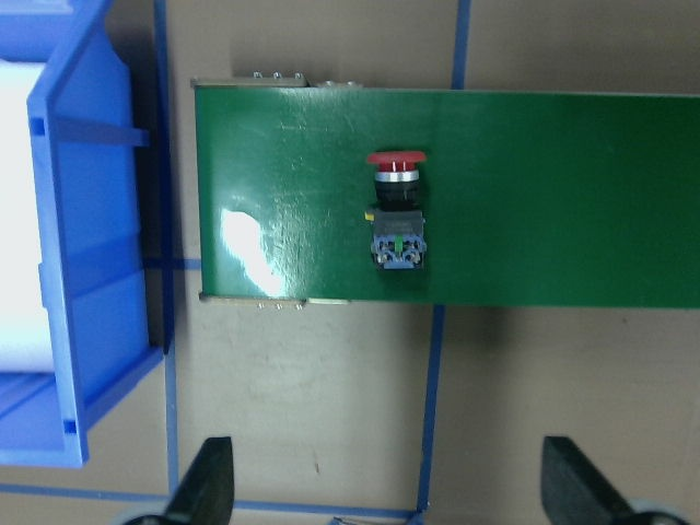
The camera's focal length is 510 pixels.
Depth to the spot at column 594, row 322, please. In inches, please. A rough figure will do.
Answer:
About 17 inches.
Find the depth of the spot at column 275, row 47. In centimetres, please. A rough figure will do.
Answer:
About 41 centimetres.
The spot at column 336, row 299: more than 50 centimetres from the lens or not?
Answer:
nope
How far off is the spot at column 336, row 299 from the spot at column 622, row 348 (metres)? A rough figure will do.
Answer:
Straight line: 0.26 metres.
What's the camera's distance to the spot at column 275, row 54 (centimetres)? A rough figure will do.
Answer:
Roughly 41 centimetres.
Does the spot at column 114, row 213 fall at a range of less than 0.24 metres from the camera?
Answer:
nope
